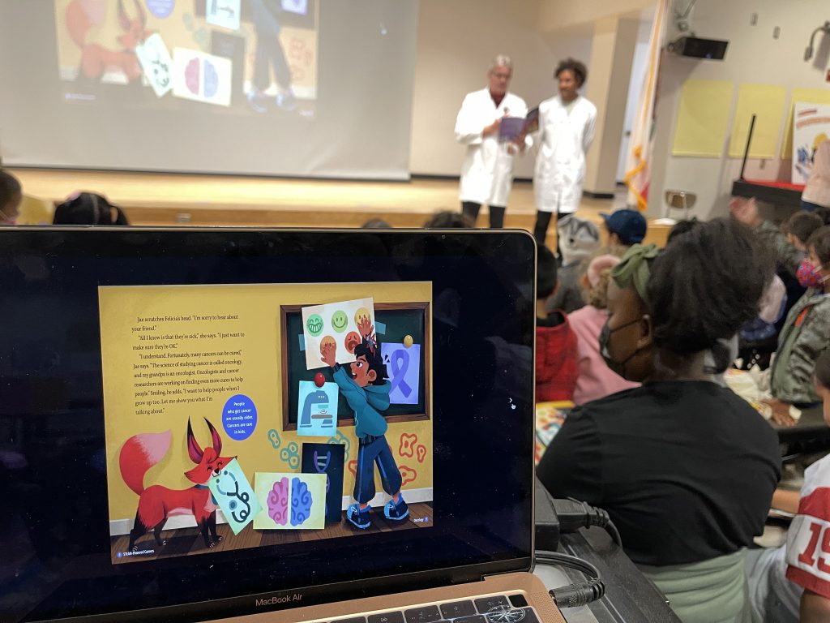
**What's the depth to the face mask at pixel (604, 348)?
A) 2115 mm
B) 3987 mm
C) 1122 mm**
C)

